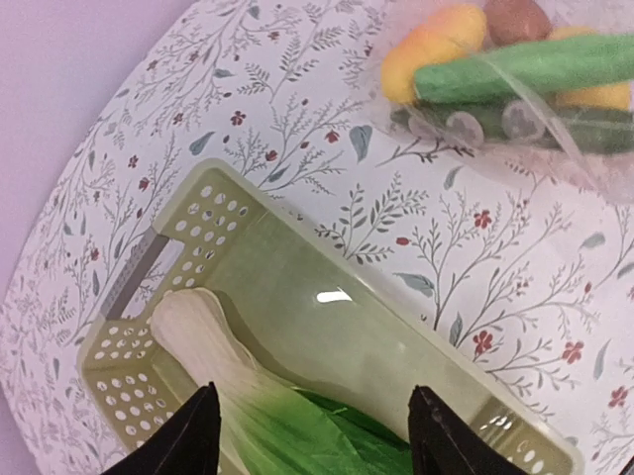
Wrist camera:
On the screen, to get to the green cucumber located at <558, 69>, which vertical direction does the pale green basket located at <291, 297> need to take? up
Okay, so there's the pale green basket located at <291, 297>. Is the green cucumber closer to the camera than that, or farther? closer
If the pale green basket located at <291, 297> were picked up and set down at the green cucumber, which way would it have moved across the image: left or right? right
